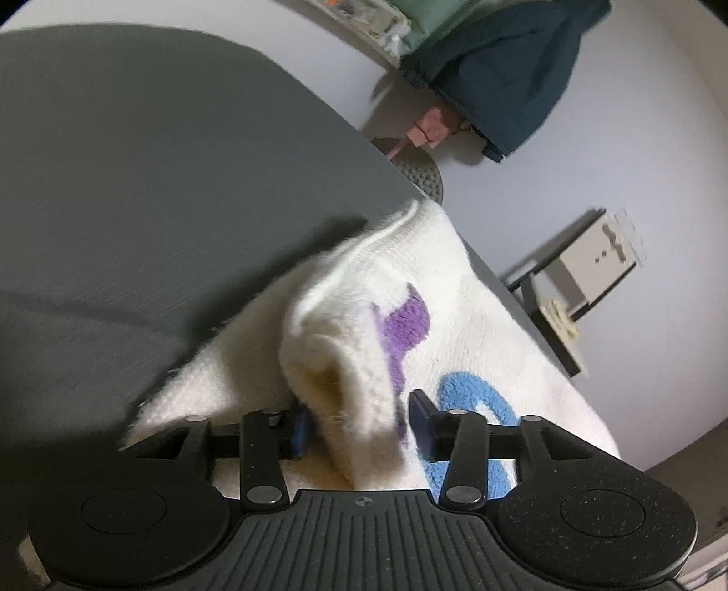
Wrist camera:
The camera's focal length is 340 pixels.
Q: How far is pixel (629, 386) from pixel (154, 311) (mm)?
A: About 2281 mm.
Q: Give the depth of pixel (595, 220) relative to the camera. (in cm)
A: About 127.7 cm.
